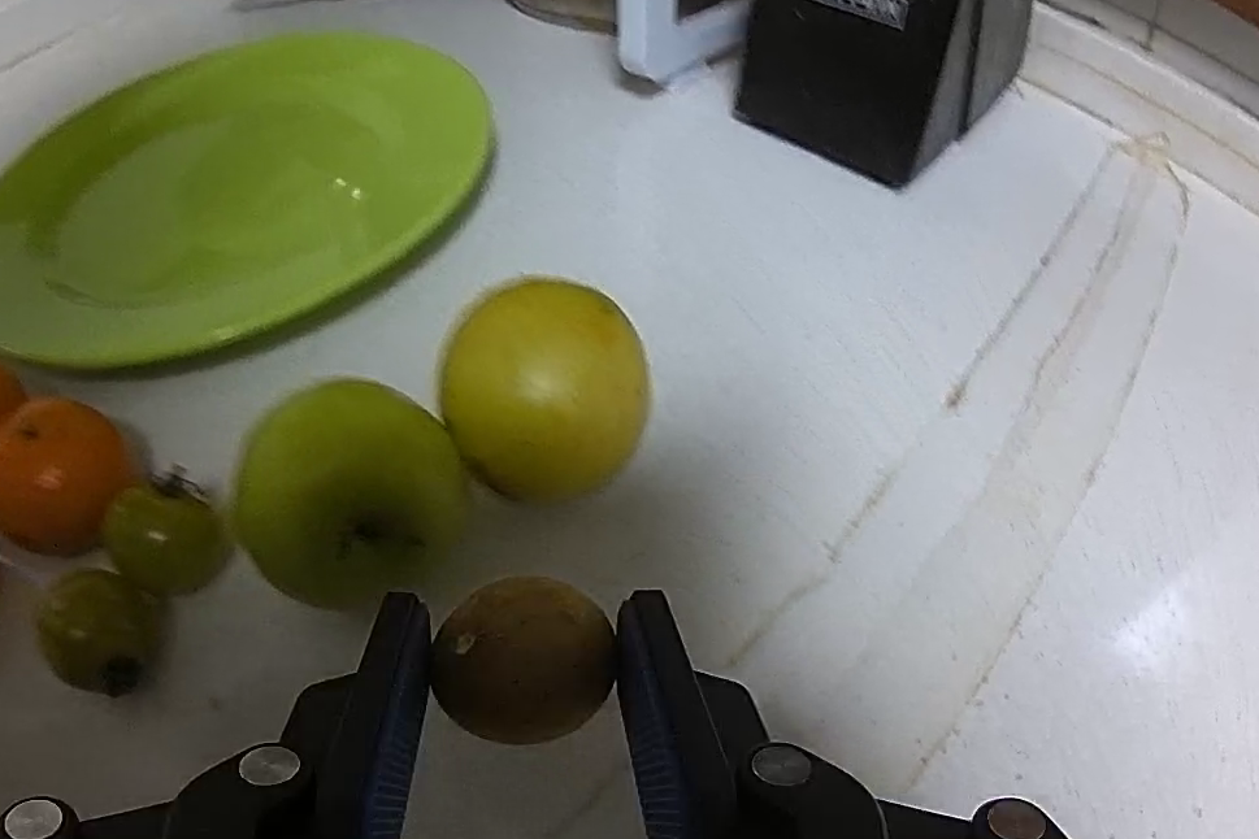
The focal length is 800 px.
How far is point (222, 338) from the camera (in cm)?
21.3
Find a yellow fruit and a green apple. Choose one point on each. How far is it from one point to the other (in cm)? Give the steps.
Yellow fruit: pixel (543, 375), depth ≈ 16.5 cm
Green apple: pixel (348, 481), depth ≈ 14.9 cm
Difference across the image ≈ 4.2 cm
Depth difference = 16.5 - 14.9 = 1.6 cm
Distance = sqrt(difference across the image^2 + depth difference^2) = sqrt(4.2^2 + 1.6^2) = 4.5 cm
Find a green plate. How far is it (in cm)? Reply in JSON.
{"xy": [225, 194], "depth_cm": 28.9}
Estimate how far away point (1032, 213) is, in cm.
26.8
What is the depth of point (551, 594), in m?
0.113
